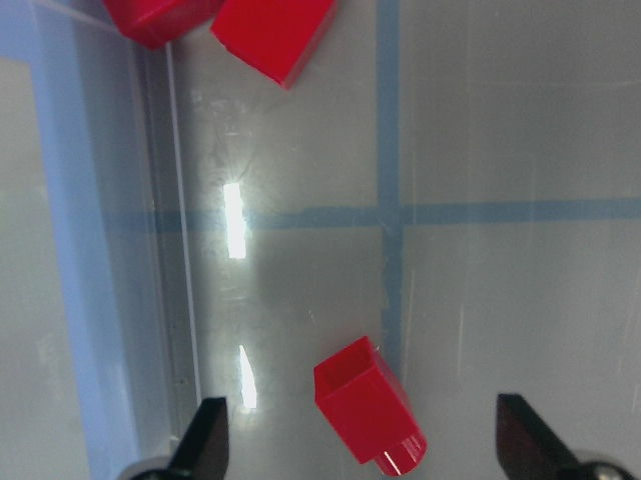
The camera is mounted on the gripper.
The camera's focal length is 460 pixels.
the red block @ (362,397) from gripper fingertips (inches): 1.4
